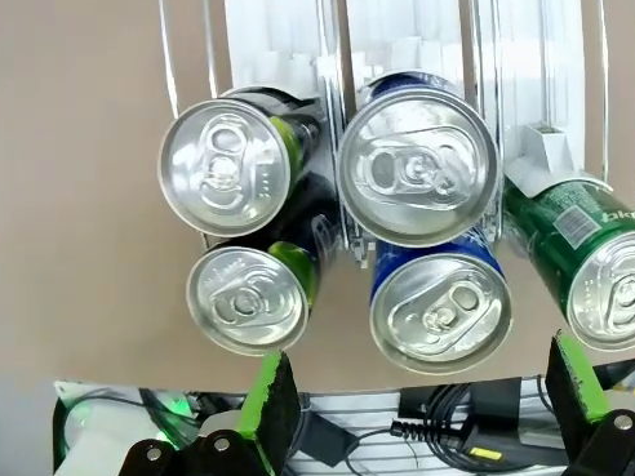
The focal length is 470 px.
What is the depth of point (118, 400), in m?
0.533
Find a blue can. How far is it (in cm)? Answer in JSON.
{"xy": [442, 298], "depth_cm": 15.9}
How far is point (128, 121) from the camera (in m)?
0.280
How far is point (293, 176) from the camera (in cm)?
16.8
